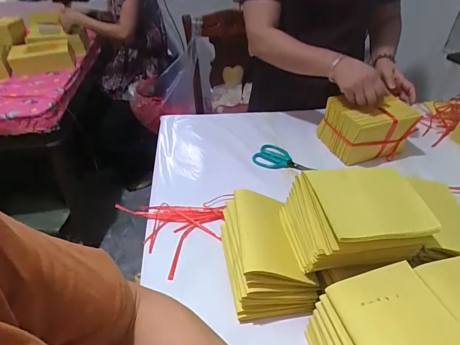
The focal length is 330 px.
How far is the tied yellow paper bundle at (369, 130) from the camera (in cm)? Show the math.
Edge pixels: (316, 129), (414, 127)
Actual size: about 23.5 cm
Apparent size = sqrt((414 - 316)^2 + (129 - 127)^2) = 98 px
Distance from the camera = focal length * actual size / apparent size = 330 * 23.5 / 98 = 79.1 cm
